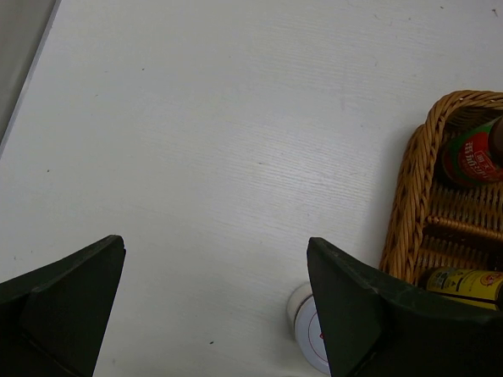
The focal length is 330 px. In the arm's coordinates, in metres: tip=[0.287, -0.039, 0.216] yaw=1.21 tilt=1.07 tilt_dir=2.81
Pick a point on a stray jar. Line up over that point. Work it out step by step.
Stray jar: at (472, 157)
Where the gripper would land: (232, 257)
Gap right in the picture ≈ 0.204 m
Gap up in the picture ≈ 0.080 m
Picture right, in the arm's axes = (cos(yaw), sin(yaw)) = (cos(1.21), sin(1.21)) = (0.353, 0.936)
Picture up, in the arm's axes = (-sin(yaw), cos(yaw)) = (-0.936, 0.353)
Move = gap right · picture right + gap up · picture up = 0.204 · (0.353, 0.936) + 0.080 · (-0.936, 0.353) = (-0.003, 0.219) m
Goal = tip + move = (0.287, -0.039) + (-0.003, 0.219) = (0.284, 0.180) m
Length of the move = √((-0.003)² + 0.219²) = 0.219 m
Lined up already (within 0.02 m)? 0.219 ≥ 0.02, so no
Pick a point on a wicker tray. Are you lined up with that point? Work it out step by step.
Wicker tray: at (441, 226)
Where the gripper would land: (232, 257)
Gap right in the picture ≈ 0.182 m
Gap up in the picture ≈ 0.024 m
Picture right, in the arm's axes = (cos(yaw), sin(yaw)) = (cos(1.21), sin(1.21)) = (0.353, 0.936)
Picture up, in the arm's axes = (-sin(yaw), cos(yaw)) = (-0.936, 0.353)
Move = gap right · picture right + gap up · picture up = 0.182 · (0.353, 0.936) + 0.024 · (-0.936, 0.353) = (0.042, 0.179) m
Goal = tip + move = (0.287, -0.039) + (0.042, 0.179) = (0.329, 0.140) m
Length of the move = √(0.042² + 0.179²) = 0.184 m
Lined up (within 0.02 m)? 0.184 ≥ 0.02, so no
